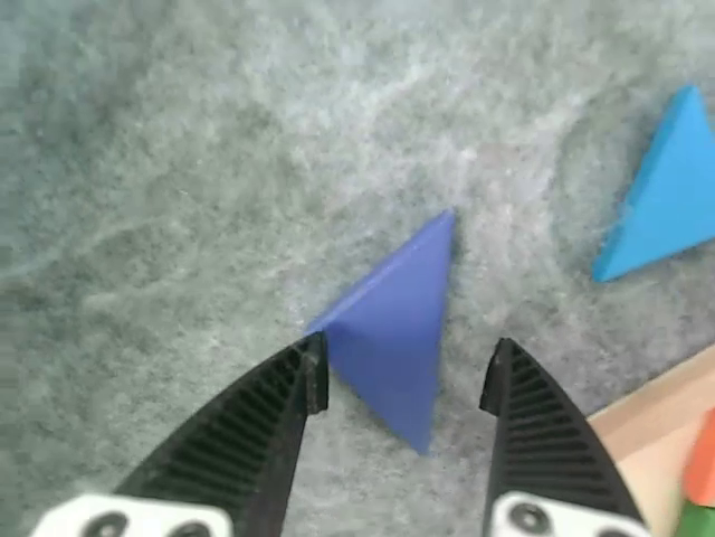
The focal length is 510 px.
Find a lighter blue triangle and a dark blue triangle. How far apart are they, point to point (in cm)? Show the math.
Lighter blue triangle: at (665, 196), depth ≈ 12.0 cm
Dark blue triangle: at (397, 337), depth ≈ 12.3 cm
Offset across the image ≈ 7.1 cm
Depth offset = 12.3 − 12.0 = 0.3 cm
Distance = √(offset across the image² + depth offset²) = √(7.1² + 0.3²) = 7.1 cm
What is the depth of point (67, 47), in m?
0.116
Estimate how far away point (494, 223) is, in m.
0.127
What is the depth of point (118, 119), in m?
0.120
